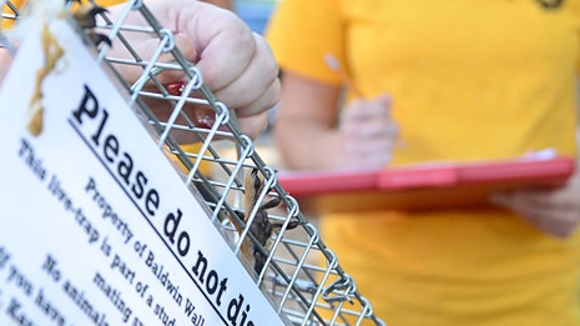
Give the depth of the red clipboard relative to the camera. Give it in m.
Judging by eye, the red clipboard is 1.44 m from the camera.
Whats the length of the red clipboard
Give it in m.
The physical length of the red clipboard comes to roughly 0.31 m.
